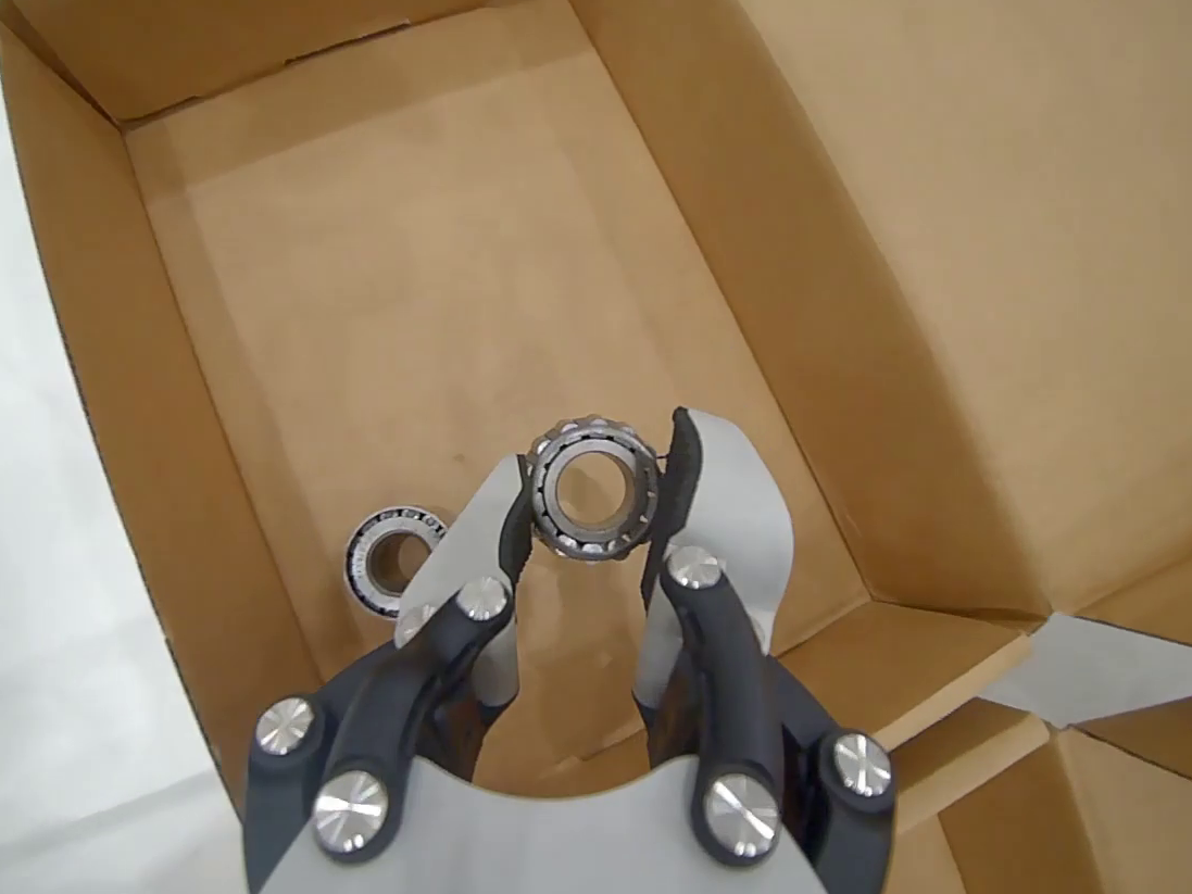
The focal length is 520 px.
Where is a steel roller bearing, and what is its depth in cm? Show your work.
Location: (372, 578)
Opposite edges: (359, 601), (414, 506)
Size in pixels = sqrt((414 - 359)^2 + (601 - 506)^2) = 110 px
True size: about 3.5 cm
Distance = focal length * true size / size in pixels = 520 * 3.5 / 110 = 16.5 cm
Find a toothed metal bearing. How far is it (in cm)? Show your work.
Location: (609, 538)
Opposite edges: (591, 416), (600, 559)
Size in pixels = sqrt((600 - 591)^2 + (559 - 416)^2) = 143 px
True size: about 3.4 cm
Distance = focal length * true size / size in pixels = 520 * 3.4 / 143 = 12.4 cm
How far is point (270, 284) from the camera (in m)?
0.19
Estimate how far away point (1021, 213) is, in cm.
14.1
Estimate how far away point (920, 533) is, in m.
0.17
